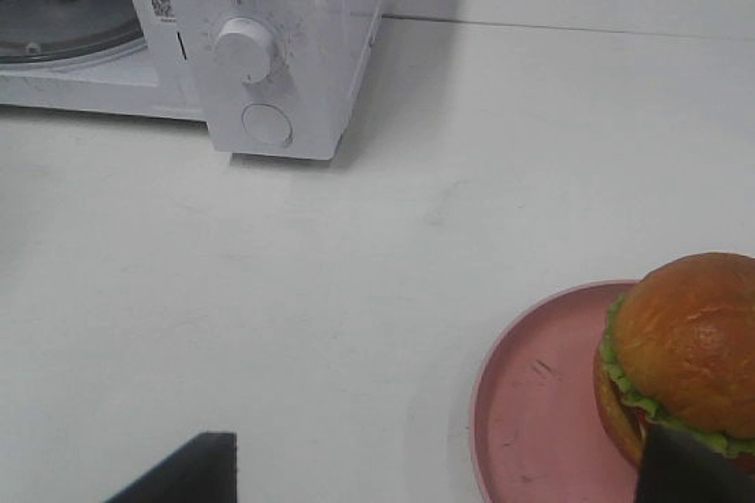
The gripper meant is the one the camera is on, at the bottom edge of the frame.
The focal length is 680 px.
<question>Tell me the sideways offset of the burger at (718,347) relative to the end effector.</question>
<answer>Roughly 127 millimeters right.</answer>
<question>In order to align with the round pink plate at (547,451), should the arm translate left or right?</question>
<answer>Easy: right.</answer>
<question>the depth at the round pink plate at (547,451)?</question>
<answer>About 379 millimeters from the camera.</answer>
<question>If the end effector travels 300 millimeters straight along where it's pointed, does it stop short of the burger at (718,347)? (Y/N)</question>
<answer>N</answer>
